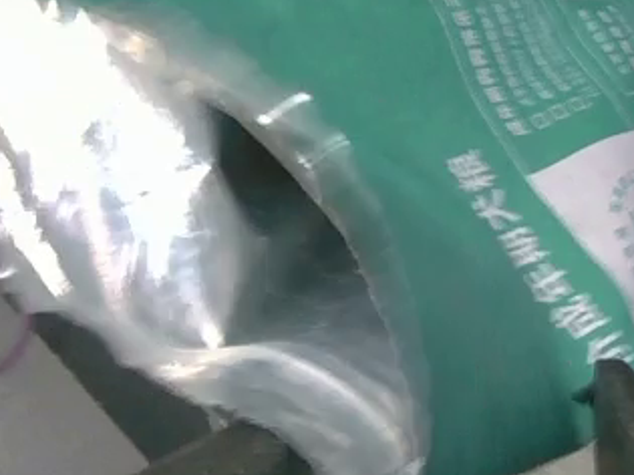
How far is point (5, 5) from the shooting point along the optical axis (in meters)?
0.130

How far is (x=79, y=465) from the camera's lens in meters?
0.575

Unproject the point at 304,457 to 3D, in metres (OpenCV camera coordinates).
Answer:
(-0.001, 0.028, 0.113)

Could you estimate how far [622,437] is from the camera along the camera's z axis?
10.3 cm

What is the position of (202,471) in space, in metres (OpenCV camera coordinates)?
(-0.012, 0.025, 0.096)

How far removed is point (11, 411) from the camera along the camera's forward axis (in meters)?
0.595

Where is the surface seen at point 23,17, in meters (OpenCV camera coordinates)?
(-0.039, -0.030, 0.130)

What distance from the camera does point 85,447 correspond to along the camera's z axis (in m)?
0.573

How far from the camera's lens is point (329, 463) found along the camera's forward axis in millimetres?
120

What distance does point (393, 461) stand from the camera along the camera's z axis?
12.4cm

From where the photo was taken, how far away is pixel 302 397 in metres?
0.118

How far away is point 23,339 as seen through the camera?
58.9cm
